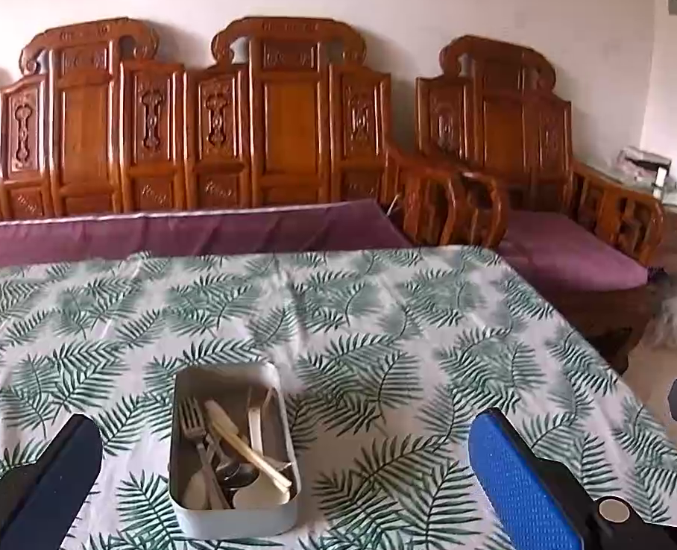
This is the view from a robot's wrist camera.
Between the spot at [145, 154] and the spot at [359, 537], the one that lies farther from the camera is the spot at [145, 154].
The distance of the spot at [92, 293] from the spot at [99, 486] is about 429 millimetres.
The extra depth of the spot at [155, 159] over the spot at [92, 293] is 664 millimetres.
